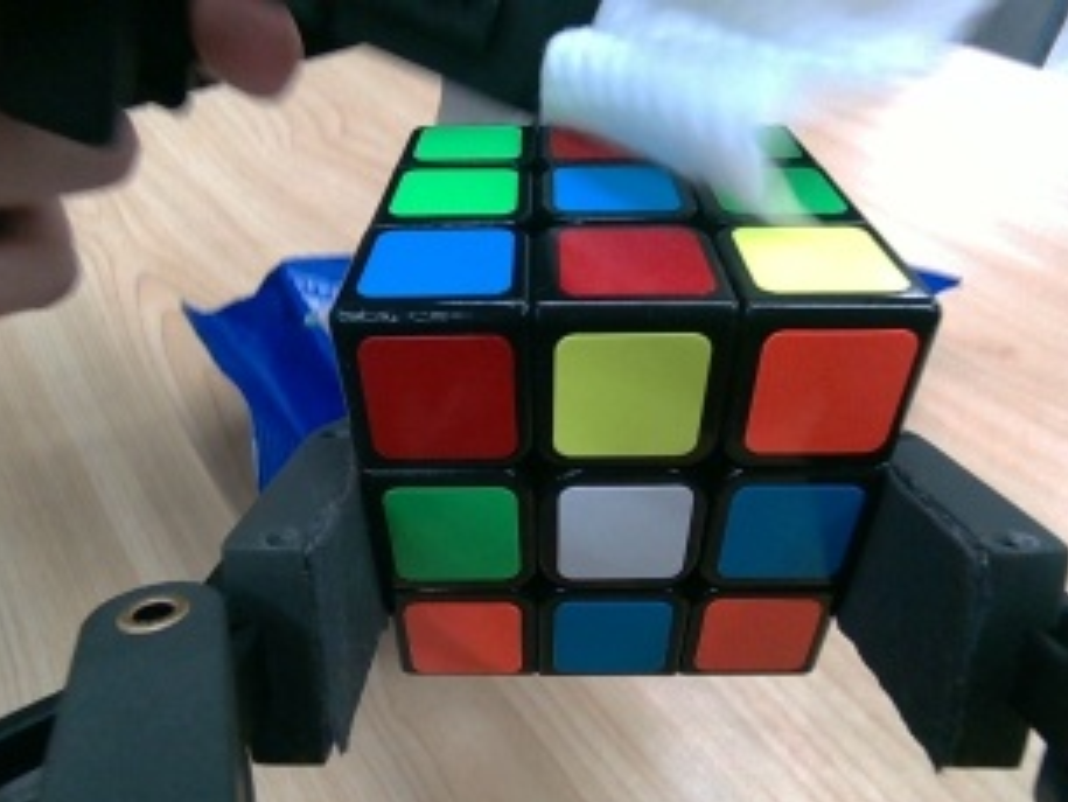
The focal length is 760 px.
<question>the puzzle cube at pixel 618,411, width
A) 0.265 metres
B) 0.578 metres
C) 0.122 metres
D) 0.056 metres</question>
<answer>D)</answer>
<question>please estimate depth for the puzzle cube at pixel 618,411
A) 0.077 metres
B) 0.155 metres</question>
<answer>A)</answer>
